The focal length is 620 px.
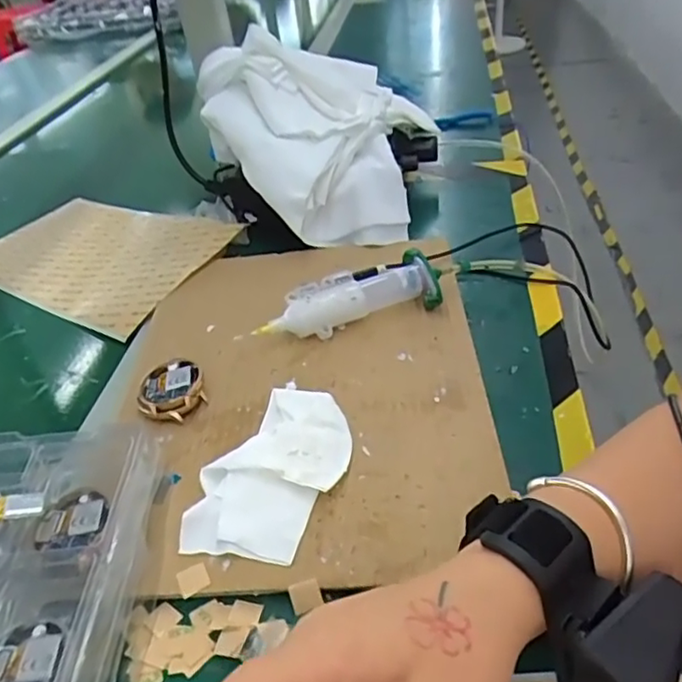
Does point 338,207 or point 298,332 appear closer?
point 298,332

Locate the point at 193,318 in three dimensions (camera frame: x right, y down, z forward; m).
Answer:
(-0.122, -0.019, 0.510)

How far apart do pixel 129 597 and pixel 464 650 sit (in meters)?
0.19

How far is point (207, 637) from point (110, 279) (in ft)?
1.27

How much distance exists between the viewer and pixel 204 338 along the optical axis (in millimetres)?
487

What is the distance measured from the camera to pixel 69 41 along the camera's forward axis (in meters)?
1.61

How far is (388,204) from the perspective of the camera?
1.821 feet

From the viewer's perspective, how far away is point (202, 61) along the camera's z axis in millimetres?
632

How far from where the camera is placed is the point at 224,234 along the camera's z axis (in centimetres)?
59.0

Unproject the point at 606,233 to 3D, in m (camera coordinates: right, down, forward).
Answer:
(0.813, -0.328, 1.880)

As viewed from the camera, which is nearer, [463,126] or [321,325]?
[321,325]

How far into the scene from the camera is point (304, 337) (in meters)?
0.46

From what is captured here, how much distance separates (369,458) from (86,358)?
267 mm

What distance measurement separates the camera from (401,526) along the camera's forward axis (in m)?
0.34

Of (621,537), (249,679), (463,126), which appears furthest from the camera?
(463,126)

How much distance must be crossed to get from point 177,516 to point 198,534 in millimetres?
20

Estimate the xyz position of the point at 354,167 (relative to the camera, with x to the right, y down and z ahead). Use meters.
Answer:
(0.012, -0.160, 0.567)

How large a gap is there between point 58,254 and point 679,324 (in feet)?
4.89

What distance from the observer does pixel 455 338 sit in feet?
1.49

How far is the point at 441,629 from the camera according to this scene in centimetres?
21.3

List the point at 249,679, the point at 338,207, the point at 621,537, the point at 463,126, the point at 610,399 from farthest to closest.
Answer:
the point at 610,399, the point at 463,126, the point at 338,207, the point at 621,537, the point at 249,679

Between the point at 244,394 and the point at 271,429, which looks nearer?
the point at 271,429

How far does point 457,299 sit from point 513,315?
0.147 ft
